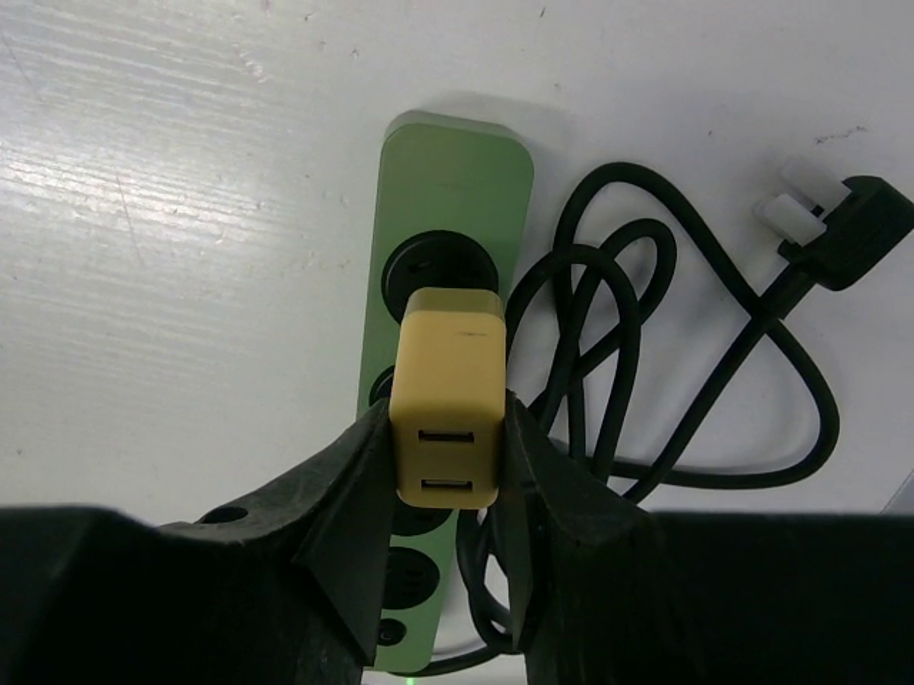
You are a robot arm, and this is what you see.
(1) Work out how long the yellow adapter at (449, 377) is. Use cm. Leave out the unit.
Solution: 5.5
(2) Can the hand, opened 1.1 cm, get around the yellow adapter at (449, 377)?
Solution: No
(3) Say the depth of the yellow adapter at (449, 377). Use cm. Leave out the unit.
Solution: 12.4
